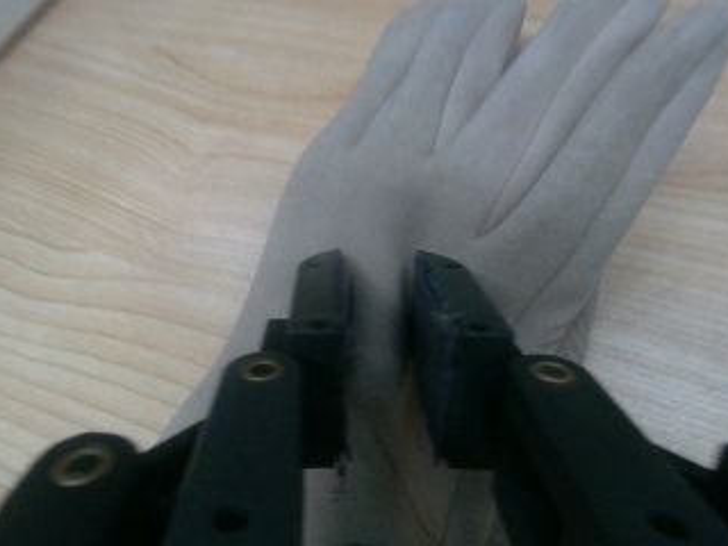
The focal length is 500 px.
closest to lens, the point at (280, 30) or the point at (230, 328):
the point at (230, 328)
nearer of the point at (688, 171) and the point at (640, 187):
the point at (640, 187)
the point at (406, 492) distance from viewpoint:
9.4 centimeters
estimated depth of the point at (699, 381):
12.7 centimeters
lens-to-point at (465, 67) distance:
16.3 centimeters
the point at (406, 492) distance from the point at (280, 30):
18.6 centimeters
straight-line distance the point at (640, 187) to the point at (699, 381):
5.0 centimeters
